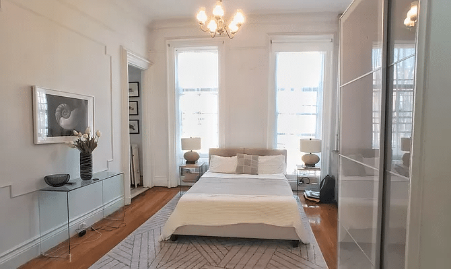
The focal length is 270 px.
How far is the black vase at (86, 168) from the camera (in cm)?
329.1
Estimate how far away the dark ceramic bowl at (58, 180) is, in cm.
287.3
